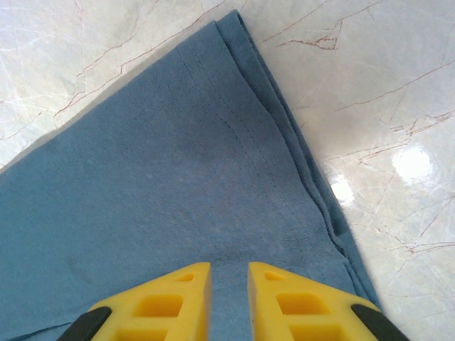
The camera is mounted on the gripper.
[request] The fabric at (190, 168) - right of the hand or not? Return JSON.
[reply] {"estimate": false}
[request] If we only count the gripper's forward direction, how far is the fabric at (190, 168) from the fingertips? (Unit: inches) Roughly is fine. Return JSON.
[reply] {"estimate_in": 2}
